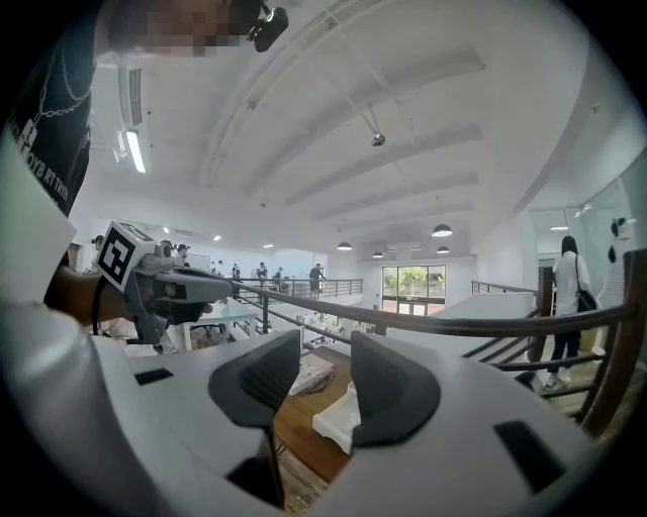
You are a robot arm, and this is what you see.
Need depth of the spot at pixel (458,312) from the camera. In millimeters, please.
1531 millimeters
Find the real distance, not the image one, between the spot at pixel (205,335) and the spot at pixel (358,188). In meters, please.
5.47 meters
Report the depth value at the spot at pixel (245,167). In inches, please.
134 inches
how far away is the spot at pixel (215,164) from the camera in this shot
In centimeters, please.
272 centimeters
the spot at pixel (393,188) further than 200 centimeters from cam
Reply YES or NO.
YES
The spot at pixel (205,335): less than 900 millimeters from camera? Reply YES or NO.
NO
